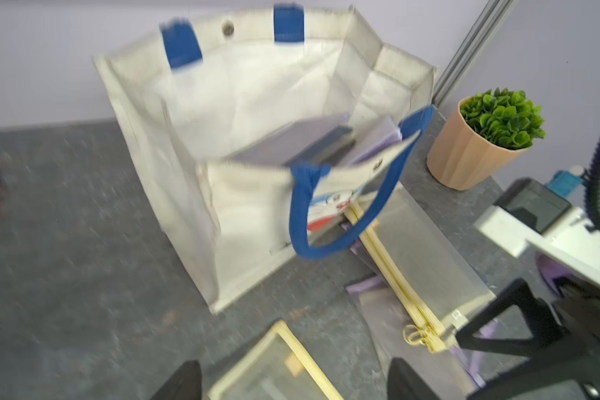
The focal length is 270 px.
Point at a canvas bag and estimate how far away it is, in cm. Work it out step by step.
Position in the image: (224, 77)
Edge pixels: (144, 190), (420, 59)
Apparent span = √((420 - 144)² + (190 - 59)²) = 306 px
True span ≈ 34.5 cm
Depth = focal length · true span / apparent span = 270 · 34.5 / 306 = 30.4 cm
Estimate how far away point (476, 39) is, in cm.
59.2
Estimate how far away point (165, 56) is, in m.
0.25
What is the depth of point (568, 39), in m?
0.48
